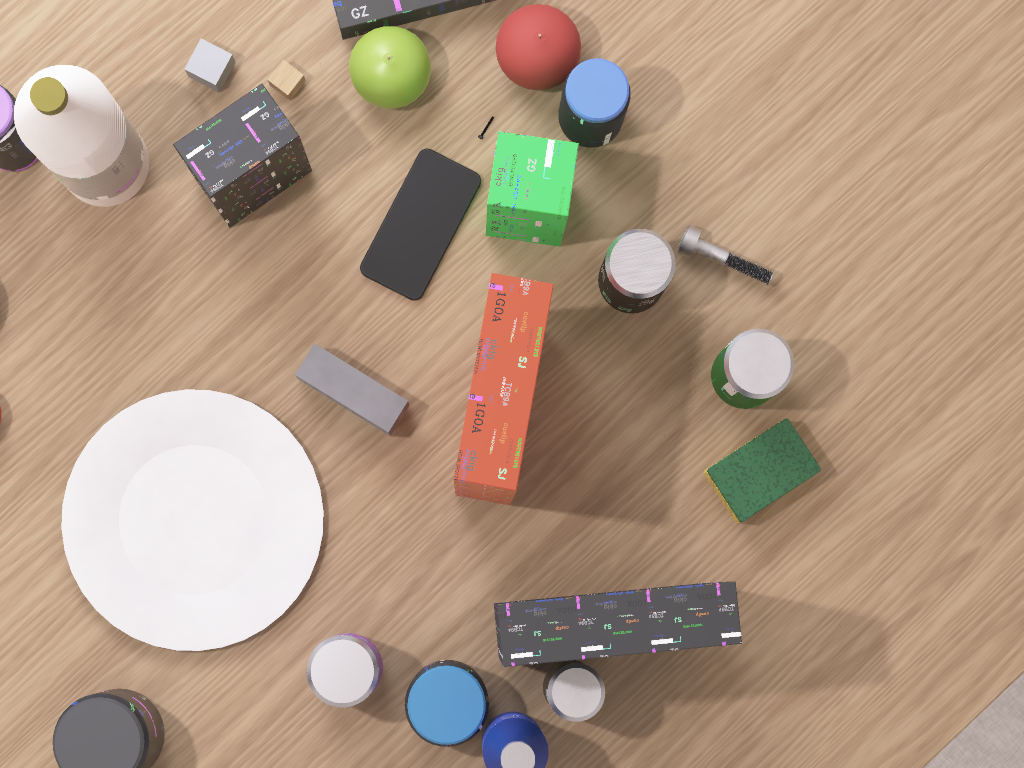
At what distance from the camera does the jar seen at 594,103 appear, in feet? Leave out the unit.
7.1

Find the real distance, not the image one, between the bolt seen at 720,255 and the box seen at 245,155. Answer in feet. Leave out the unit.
1.6

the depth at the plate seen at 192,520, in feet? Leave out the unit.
7.3

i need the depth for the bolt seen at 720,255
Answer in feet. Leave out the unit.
7.4

